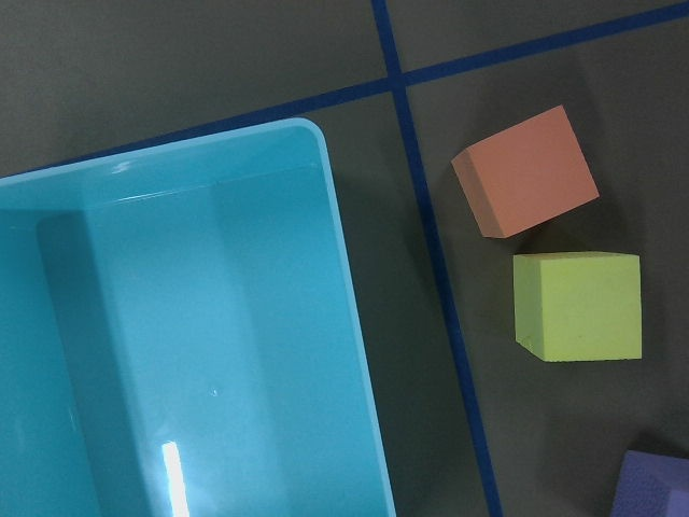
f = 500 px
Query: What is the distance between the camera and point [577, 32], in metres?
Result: Roughly 0.35 metres.
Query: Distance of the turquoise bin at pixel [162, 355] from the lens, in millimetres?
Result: Roughly 373 millimetres.
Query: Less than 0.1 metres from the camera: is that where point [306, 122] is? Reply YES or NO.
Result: NO.
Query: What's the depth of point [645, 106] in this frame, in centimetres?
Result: Roughly 35 centimetres.
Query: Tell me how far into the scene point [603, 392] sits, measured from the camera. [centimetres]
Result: Roughly 37 centimetres.
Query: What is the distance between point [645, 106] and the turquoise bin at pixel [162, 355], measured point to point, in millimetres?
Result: Roughly 392 millimetres.
